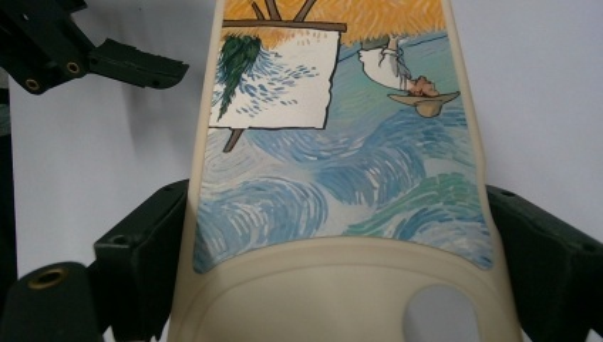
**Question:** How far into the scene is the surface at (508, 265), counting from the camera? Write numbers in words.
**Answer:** Seven centimetres.

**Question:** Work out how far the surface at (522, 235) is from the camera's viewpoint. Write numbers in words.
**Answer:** Six centimetres.

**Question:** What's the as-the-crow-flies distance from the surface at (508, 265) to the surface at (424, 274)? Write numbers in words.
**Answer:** Two centimetres.

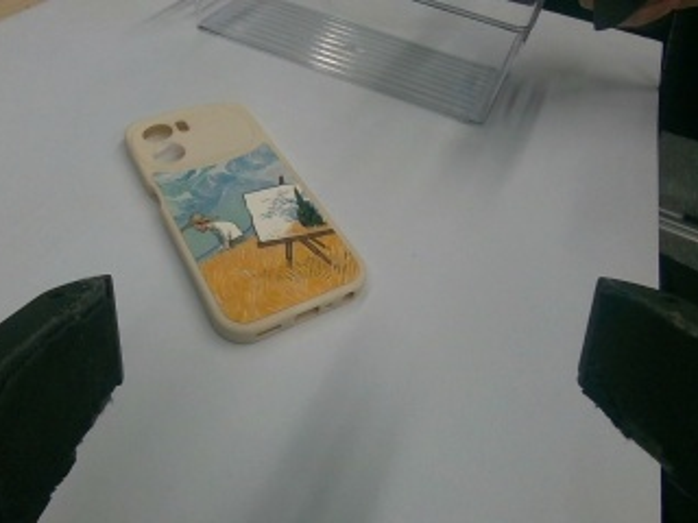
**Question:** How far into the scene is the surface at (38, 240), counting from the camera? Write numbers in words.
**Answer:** Twenty-three centimetres.

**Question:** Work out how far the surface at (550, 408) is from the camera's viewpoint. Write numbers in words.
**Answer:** Twenty-three centimetres.

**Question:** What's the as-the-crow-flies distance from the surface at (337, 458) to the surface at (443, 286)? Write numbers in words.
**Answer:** Eleven centimetres.

